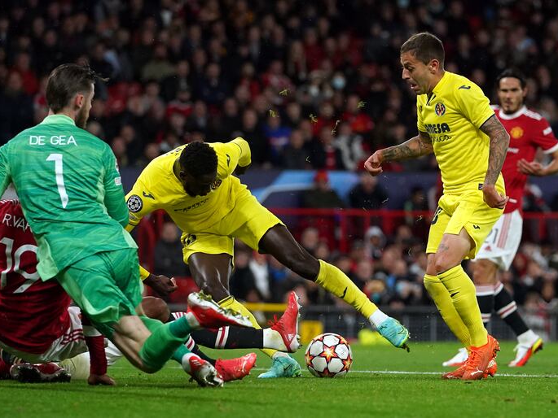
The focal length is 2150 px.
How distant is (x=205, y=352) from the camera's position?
2391cm

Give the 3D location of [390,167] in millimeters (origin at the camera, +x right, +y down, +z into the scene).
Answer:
(1750, -645, 33782)

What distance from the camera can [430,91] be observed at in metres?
16.3

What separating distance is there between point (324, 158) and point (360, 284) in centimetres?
356

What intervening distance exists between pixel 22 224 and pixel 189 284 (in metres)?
15.8

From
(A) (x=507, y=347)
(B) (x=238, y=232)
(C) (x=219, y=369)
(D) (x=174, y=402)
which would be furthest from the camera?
(A) (x=507, y=347)

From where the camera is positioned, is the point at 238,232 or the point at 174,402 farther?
the point at 238,232

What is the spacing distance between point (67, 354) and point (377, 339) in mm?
17012

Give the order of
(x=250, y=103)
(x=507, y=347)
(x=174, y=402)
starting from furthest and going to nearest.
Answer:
(x=250, y=103) > (x=507, y=347) > (x=174, y=402)

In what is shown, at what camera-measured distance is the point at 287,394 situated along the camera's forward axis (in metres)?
12.6

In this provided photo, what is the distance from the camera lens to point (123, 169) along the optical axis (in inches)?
1183

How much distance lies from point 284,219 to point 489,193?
16576 mm

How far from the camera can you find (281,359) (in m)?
15.8

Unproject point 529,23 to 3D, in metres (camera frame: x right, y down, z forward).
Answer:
(5.16, -3.84, 44.47)

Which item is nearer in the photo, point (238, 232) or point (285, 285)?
point (238, 232)

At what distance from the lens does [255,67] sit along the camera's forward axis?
36969 mm

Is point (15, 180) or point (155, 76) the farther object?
point (155, 76)

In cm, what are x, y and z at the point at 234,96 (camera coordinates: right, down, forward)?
(-74, -186, 3544)

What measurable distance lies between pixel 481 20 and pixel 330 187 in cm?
1263

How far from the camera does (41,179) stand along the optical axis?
1262 cm

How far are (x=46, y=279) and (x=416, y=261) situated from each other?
20.0 meters

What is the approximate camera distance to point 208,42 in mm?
36781

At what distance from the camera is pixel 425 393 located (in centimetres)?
1291
